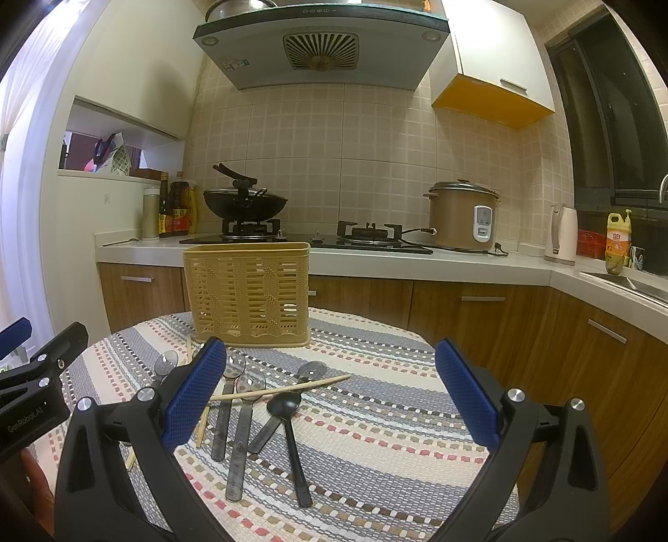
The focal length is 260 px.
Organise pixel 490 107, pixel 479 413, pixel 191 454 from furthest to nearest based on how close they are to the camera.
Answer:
1. pixel 490 107
2. pixel 191 454
3. pixel 479 413

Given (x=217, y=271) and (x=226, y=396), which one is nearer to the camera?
(x=226, y=396)

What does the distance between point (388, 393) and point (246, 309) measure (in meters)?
0.222

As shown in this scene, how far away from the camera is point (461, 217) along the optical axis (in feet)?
2.609

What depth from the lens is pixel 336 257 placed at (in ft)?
1.880

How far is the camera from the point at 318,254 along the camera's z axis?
572mm

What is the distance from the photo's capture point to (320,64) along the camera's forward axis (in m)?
0.819

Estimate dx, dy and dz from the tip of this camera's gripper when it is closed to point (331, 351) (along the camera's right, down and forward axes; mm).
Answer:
(-4, 80, 230)

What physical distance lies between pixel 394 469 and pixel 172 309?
2.307 feet

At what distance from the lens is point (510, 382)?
0.660 m

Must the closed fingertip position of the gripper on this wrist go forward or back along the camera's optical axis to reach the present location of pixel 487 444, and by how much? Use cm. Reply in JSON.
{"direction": "back", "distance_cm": 7.4}

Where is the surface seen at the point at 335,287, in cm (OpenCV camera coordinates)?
(0.6, 3.8, 60.1)

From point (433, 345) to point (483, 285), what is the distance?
209 mm

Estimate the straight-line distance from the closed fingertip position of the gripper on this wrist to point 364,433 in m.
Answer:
0.143

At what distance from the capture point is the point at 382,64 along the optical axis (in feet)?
2.730

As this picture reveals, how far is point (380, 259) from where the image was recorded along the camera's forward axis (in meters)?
0.572

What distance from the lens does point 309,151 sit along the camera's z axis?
3.566 ft

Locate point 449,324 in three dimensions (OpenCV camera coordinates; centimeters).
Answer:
(30.4, 14.0, 61.8)

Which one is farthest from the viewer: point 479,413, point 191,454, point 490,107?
point 490,107

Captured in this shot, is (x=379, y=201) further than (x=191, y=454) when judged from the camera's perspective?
Yes

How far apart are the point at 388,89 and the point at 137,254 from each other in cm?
126.1

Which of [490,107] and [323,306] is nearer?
[323,306]

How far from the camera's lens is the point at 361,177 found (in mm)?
1107

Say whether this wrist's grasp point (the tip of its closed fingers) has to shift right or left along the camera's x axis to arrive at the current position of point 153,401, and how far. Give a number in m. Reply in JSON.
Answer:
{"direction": "left", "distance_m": 0.056}

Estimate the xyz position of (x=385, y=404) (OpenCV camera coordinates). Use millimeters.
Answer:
(57, 145, 248)

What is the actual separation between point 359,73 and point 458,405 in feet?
4.248

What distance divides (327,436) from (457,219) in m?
0.815
